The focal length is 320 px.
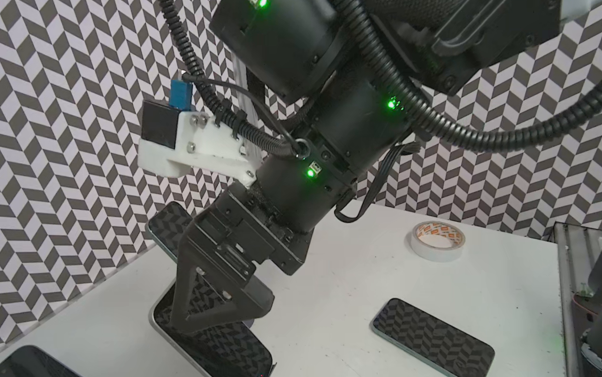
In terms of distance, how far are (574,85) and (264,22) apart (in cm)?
59.8

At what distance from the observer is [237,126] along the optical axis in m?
0.224

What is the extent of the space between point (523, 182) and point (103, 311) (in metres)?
0.788

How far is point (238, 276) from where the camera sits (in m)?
0.193

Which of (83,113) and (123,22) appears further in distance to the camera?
(123,22)

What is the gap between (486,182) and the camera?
2.213 feet

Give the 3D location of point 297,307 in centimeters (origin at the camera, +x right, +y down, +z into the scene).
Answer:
(-0.5, 17.6, 48.5)

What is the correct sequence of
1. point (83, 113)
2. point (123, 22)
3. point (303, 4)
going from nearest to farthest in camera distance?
point (303, 4)
point (83, 113)
point (123, 22)

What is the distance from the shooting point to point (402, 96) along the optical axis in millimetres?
175

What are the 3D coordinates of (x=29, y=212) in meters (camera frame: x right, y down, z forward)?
(-0.428, 0.038, 0.484)

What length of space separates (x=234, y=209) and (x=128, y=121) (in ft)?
1.720

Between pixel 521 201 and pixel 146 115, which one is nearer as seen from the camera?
pixel 146 115

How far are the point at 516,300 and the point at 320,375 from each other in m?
0.316

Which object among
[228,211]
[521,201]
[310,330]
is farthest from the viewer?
[521,201]

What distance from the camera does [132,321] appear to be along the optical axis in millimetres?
477

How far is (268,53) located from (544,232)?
0.703 meters

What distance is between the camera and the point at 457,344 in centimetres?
40.9

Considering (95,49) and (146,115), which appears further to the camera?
(95,49)

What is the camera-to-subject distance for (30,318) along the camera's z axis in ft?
1.609

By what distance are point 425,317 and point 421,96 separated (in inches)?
14.28

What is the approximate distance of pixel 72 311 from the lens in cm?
50.3

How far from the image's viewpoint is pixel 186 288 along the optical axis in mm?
211

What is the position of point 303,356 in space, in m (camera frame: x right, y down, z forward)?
(0.004, 0.212, 0.410)
